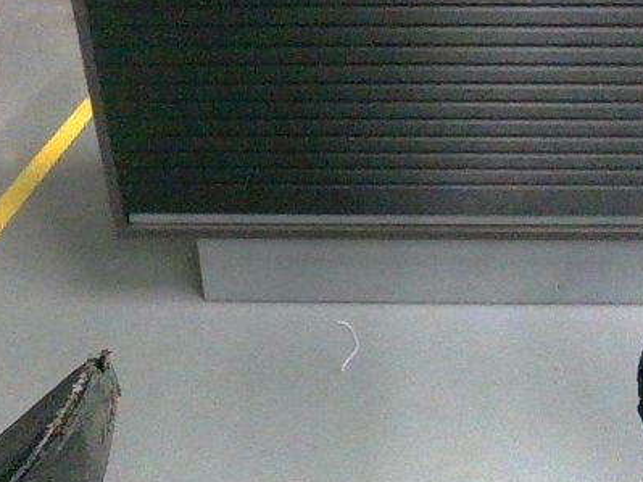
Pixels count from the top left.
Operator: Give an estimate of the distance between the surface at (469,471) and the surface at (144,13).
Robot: About 641mm
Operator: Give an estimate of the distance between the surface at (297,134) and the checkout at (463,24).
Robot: About 231mm
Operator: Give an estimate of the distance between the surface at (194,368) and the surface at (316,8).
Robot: About 492mm
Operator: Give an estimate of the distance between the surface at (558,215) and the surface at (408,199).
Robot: About 198mm
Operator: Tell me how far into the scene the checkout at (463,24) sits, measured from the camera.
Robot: About 718mm
